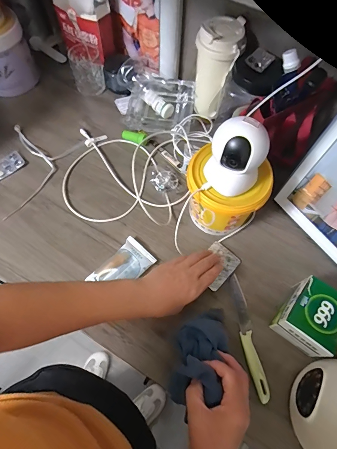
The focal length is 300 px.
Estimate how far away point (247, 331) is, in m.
0.486
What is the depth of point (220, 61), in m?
0.539
